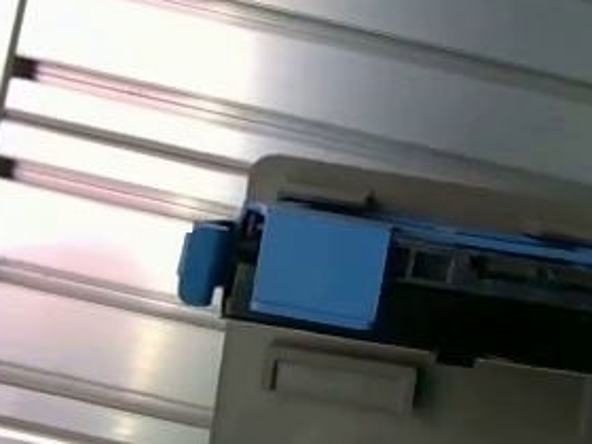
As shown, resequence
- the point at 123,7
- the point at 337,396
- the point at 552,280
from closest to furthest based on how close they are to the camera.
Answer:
the point at 552,280 → the point at 337,396 → the point at 123,7

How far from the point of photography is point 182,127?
13.35 inches

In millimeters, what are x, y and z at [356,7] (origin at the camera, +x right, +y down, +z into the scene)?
(24, -84, 328)

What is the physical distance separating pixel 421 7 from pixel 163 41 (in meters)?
0.102

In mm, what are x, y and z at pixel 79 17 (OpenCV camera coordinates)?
(-84, -80, 343)

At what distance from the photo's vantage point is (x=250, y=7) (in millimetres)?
334

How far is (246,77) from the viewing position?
0.335 meters

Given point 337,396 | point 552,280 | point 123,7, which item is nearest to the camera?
point 552,280

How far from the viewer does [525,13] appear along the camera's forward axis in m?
0.319

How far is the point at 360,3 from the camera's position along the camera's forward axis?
0.328 metres

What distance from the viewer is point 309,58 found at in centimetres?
33.1

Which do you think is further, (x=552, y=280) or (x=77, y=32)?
(x=77, y=32)

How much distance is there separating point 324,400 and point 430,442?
0.044 metres

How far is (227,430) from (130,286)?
0.068 metres

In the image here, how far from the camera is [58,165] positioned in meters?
0.347

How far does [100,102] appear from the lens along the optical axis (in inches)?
13.52

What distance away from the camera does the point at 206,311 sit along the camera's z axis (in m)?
0.338

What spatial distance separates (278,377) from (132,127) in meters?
0.113

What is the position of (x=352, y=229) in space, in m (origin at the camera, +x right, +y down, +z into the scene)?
(0.012, 0.001, 0.173)

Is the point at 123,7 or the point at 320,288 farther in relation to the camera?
the point at 123,7

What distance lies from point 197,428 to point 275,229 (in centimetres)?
18.8

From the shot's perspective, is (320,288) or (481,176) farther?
(481,176)

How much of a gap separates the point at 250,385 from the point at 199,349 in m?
0.026
